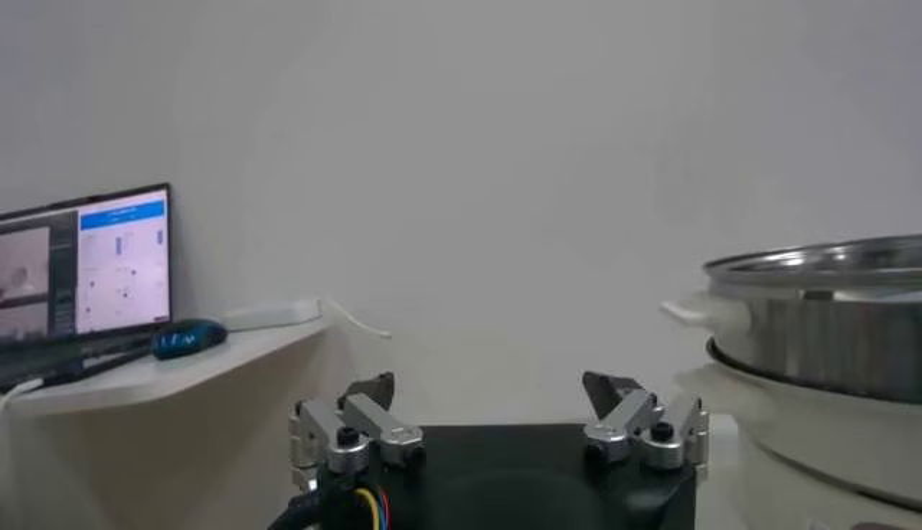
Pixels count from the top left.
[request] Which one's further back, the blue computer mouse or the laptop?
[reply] Of the pair the blue computer mouse and the laptop, the one farther out is the laptop.
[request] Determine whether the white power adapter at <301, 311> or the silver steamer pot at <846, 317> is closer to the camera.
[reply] From the camera's viewpoint, the closer of the white power adapter at <301, 311> and the silver steamer pot at <846, 317> is the silver steamer pot.
